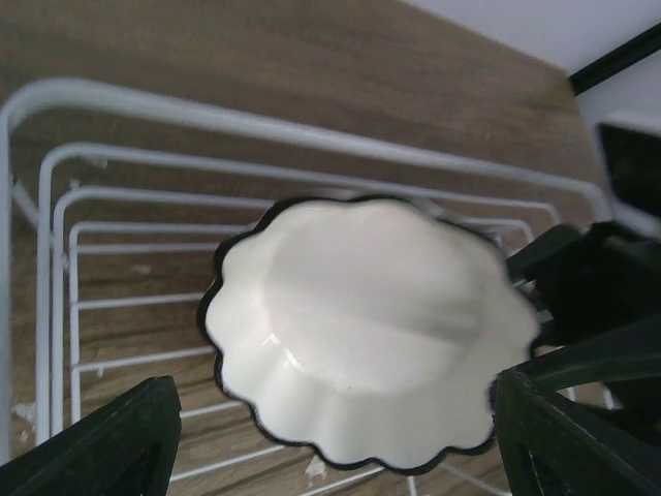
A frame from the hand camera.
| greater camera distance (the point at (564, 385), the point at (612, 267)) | The point at (612, 267). |
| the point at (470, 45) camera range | 53.2 cm. |
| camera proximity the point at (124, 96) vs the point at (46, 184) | The point at (46, 184). |
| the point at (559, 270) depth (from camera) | 20.1 cm. |
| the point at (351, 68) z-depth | 38.8 cm. |
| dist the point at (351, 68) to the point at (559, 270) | 28.1 cm. |
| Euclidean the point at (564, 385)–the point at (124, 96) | 28.6 cm. |
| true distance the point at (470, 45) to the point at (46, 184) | 51.7 cm. |
